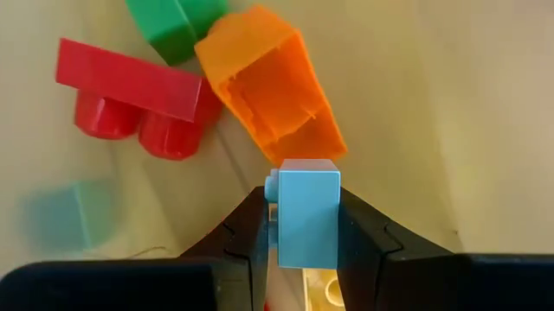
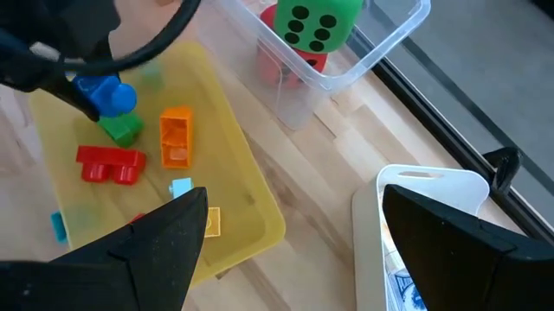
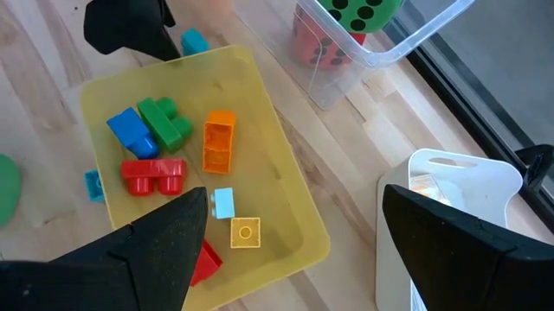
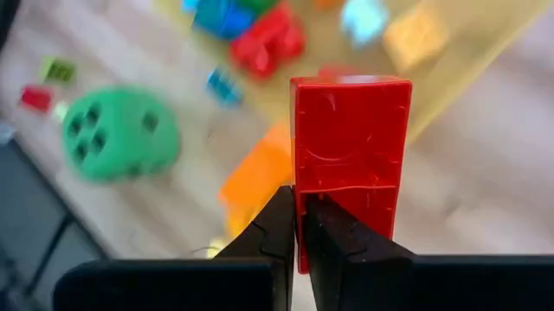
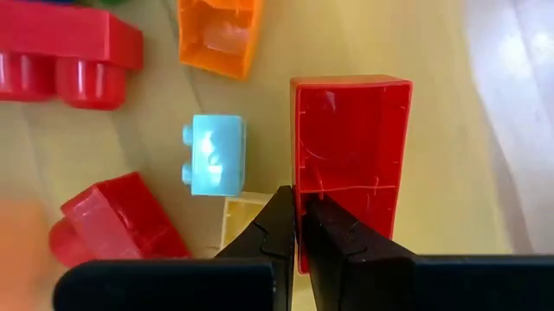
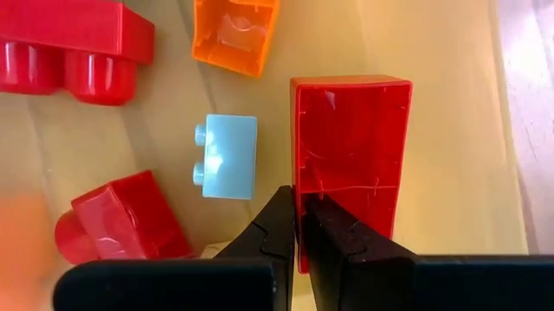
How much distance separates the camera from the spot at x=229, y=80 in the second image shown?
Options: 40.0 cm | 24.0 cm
40.0 cm
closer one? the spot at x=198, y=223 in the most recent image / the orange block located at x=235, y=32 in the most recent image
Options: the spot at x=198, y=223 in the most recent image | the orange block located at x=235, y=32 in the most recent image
the orange block located at x=235, y=32 in the most recent image
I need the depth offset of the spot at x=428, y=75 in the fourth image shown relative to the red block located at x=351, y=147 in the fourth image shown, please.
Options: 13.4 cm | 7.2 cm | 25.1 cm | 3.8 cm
13.4 cm
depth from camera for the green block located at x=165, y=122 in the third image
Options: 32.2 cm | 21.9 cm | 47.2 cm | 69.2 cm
32.2 cm
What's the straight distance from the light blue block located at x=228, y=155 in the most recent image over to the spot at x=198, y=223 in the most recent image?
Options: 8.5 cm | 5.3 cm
5.3 cm
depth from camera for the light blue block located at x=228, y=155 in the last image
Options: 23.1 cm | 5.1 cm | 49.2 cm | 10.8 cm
10.8 cm
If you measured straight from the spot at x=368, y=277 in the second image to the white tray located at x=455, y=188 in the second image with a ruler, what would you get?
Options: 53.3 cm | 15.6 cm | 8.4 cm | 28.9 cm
15.6 cm
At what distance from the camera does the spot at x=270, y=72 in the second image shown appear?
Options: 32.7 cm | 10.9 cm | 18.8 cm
32.7 cm
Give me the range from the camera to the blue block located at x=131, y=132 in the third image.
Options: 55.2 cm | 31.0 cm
31.0 cm
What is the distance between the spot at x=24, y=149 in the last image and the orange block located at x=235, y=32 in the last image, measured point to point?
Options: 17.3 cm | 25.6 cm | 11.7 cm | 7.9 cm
11.7 cm
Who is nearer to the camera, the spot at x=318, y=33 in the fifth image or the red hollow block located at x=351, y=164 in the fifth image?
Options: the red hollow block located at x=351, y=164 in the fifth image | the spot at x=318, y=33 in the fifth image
the red hollow block located at x=351, y=164 in the fifth image
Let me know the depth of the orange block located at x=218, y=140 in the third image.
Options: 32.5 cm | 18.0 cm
32.5 cm
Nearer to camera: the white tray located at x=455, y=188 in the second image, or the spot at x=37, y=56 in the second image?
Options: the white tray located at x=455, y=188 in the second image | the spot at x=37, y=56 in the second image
the spot at x=37, y=56 in the second image
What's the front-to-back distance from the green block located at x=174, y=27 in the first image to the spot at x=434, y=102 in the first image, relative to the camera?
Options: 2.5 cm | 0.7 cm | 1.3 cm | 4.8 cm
2.5 cm
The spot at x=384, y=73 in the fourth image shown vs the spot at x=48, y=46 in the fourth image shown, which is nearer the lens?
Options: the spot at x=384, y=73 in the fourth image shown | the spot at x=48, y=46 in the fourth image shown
the spot at x=384, y=73 in the fourth image shown
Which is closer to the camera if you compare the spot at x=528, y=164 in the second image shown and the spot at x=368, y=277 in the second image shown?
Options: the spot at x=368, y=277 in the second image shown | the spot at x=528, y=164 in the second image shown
the spot at x=368, y=277 in the second image shown
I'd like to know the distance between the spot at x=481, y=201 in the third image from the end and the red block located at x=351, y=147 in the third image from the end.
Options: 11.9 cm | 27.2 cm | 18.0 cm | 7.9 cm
18.0 cm
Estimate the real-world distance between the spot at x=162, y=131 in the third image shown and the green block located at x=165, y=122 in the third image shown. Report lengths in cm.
1.2 cm
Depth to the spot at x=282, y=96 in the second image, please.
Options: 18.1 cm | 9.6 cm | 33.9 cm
33.9 cm
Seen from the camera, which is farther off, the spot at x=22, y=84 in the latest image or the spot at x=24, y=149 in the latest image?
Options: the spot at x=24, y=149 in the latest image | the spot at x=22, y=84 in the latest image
the spot at x=24, y=149 in the latest image
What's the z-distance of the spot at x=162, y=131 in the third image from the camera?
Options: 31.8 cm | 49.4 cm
31.8 cm
